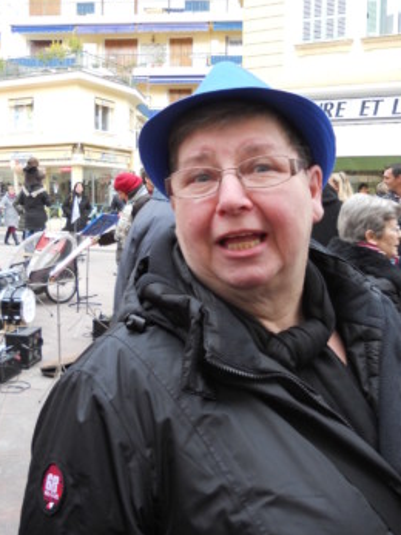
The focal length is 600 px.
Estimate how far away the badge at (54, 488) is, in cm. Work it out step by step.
Edge pixels: (52, 463), (52, 513)
Real size ≈ 6.1 cm
Size in pixels = 513 - 463 = 50 px
Distance from the camera = focal length · real size / size in pixels = 600 · 6.1 / 50 = 73.2 cm
